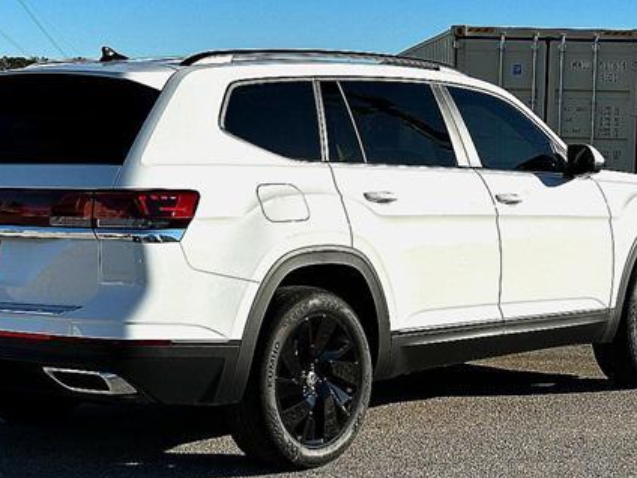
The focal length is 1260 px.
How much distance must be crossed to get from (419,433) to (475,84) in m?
1.95

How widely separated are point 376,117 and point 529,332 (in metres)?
1.57

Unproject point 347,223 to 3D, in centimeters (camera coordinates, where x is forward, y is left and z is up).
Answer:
(590, -14, 7)

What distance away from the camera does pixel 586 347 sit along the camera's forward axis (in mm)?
9758

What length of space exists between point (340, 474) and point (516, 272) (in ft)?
5.63

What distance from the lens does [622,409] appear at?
7.38m

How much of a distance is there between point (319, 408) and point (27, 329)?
142cm

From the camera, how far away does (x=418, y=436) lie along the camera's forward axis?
6.61 metres

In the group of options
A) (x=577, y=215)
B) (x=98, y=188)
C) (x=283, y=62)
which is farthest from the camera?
(x=577, y=215)

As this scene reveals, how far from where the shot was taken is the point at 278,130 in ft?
19.2

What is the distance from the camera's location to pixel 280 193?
18.5 ft

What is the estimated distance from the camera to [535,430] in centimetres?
679

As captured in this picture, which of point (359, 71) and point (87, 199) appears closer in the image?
point (87, 199)

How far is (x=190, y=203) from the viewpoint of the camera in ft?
17.1

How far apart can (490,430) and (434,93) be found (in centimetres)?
182

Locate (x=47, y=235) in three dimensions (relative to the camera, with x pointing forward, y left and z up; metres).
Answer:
(5.24, 1.13, 0.02)

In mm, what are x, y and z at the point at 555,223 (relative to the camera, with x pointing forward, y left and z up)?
(7185, -1339, 90)

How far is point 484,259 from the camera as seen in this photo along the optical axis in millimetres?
6689

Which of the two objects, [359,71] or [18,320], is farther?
[359,71]

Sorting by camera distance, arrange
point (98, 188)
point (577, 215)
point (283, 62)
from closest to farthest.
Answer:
point (98, 188)
point (283, 62)
point (577, 215)

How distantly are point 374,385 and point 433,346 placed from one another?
5.76 feet

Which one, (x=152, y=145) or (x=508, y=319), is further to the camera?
(x=508, y=319)

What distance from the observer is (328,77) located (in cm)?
624
